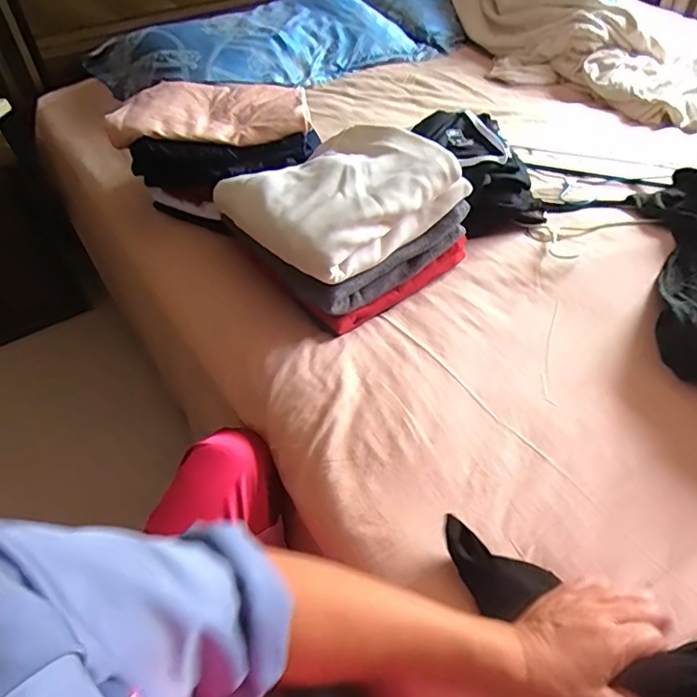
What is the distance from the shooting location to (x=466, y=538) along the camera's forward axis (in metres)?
0.47

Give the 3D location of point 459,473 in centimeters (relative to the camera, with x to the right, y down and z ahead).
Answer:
(11.9, 13.3, 55.1)

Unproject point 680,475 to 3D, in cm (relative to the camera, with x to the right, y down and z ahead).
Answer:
(35.1, 13.5, 54.8)

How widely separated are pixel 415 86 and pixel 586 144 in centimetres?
44.1

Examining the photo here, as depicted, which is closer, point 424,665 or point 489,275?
point 424,665

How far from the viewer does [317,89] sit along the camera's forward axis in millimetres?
1267

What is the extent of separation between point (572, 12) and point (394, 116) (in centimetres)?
50.1

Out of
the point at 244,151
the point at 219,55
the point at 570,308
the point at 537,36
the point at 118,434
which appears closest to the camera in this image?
the point at 570,308

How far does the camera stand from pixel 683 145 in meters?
1.14

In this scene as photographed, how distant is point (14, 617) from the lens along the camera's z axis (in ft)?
0.59

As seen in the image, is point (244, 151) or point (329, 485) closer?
point (329, 485)

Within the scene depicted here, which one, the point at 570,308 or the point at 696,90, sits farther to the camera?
the point at 696,90

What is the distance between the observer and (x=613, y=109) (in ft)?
3.98

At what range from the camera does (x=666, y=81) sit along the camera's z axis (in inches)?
47.56

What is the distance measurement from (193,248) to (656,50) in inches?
47.91

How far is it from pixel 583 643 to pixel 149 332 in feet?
3.89

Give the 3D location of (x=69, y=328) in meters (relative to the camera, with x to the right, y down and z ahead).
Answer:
(-0.831, -0.060, 1.542)

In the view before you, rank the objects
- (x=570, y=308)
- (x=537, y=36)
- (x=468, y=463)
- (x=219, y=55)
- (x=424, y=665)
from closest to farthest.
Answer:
(x=424, y=665) < (x=468, y=463) < (x=570, y=308) < (x=219, y=55) < (x=537, y=36)

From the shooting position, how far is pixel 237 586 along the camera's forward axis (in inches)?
13.03

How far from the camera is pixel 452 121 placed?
2.976ft

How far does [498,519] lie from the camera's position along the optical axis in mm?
521

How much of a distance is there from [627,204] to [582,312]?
12.83 inches

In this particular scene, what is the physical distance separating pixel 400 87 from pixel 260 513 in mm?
1127
